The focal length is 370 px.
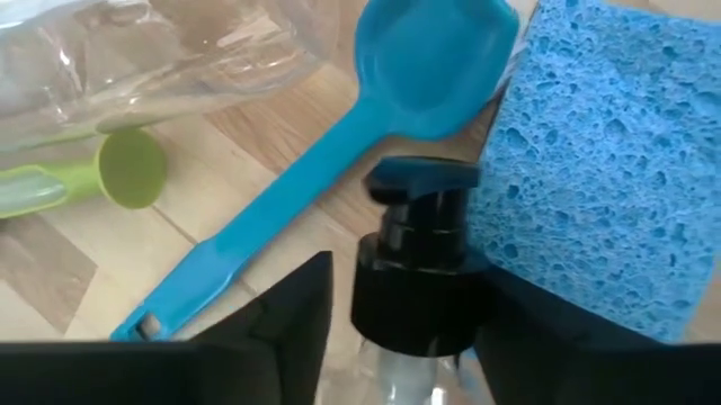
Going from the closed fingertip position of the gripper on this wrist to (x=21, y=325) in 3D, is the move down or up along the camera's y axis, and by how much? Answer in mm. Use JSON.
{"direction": "down", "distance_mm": 43}

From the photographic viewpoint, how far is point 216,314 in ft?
0.487

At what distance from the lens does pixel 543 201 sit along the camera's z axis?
0.101 metres

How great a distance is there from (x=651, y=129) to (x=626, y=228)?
0.026m

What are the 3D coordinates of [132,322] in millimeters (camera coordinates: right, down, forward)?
(-95, 50, 151)

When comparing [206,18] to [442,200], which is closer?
[442,200]

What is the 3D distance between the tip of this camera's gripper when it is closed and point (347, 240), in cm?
2.5

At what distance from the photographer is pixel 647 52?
0.093 metres

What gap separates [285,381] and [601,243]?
0.088m

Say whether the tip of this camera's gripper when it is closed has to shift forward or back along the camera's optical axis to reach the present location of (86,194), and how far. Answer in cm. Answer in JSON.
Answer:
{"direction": "forward", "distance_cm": 2.9}

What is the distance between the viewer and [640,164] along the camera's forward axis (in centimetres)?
9.5

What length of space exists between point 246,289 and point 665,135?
0.470ft

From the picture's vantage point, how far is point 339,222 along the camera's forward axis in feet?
0.423

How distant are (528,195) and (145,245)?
0.148 m

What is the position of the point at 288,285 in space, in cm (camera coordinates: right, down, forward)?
(-1.6, 1.8, 8.2)

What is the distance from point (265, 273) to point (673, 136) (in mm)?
134

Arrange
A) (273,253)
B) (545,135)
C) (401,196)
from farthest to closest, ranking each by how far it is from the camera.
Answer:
(273,253) → (545,135) → (401,196)

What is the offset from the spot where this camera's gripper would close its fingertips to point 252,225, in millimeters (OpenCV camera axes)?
(-49, -11, 20)

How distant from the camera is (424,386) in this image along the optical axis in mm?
88

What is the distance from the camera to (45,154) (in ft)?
0.526

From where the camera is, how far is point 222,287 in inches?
5.38

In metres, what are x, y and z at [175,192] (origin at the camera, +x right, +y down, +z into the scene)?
(-0.075, -0.004, 0.147)

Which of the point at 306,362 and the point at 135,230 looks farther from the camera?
the point at 135,230

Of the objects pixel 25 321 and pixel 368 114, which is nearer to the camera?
pixel 368 114

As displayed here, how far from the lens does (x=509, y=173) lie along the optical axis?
10.3 centimetres

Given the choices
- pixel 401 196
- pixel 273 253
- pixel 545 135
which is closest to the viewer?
pixel 401 196

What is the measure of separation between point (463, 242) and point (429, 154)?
4.8 centimetres
